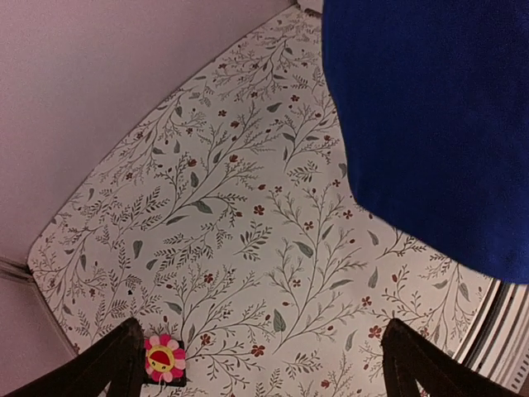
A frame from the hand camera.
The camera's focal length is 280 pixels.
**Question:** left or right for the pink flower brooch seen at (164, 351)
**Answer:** left

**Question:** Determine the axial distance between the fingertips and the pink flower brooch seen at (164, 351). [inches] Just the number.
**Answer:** 5.8

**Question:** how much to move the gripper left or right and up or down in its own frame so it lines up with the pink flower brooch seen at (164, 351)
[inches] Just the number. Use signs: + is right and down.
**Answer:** [-5.4, 9.8]

